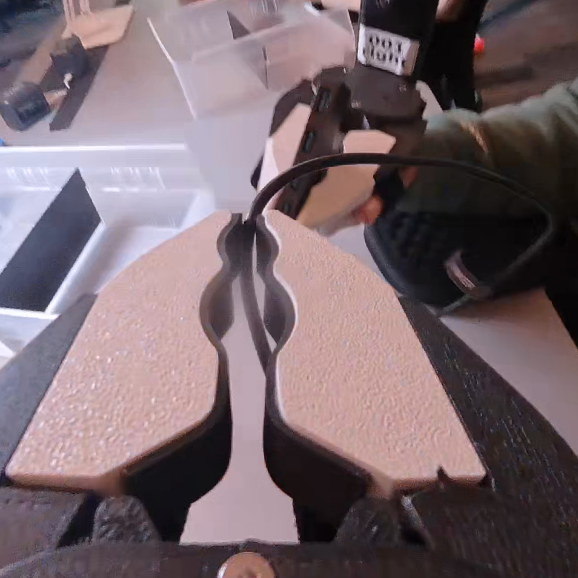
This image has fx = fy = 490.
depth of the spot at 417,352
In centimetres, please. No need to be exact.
9 centimetres
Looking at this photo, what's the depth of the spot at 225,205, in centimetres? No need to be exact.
56 centimetres
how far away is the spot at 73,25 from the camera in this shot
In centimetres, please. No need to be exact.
104 centimetres
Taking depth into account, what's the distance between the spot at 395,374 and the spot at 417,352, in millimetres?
7 millimetres
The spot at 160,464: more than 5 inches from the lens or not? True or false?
False
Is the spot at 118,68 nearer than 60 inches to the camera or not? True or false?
True
